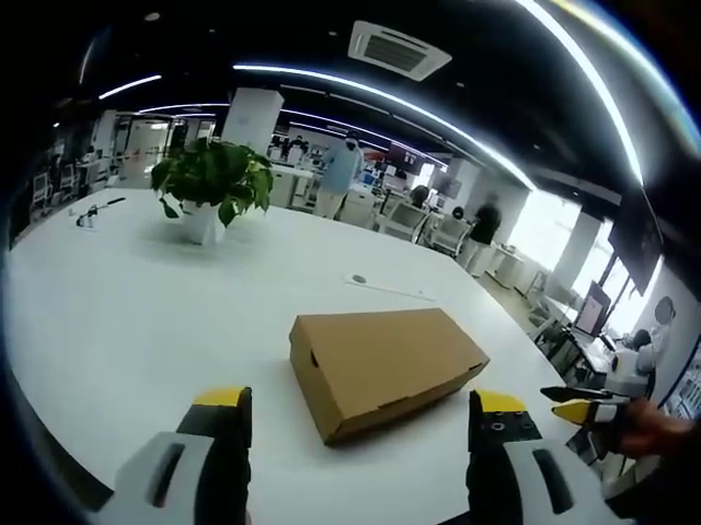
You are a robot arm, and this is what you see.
camera-nearest of the surface at (486, 223) and the surface at (249, 315):
surface at (249, 315)
the surface at (279, 150) depth value (metres):
4.56
greater camera distance (the surface at (445, 162), the surface at (549, 196)):
surface at (445, 162)
sensor-to-surface at (423, 301) distance (metres):
0.67
camera depth of the surface at (378, 223) (metres):
2.78
d(the surface at (423, 301), the surface at (445, 162)) (metres):
6.15
real distance the surface at (549, 196) to the surface at (486, 223) (metres):
2.36
Euclidean the surface at (378, 223)–the surface at (279, 150) (metres):
3.70
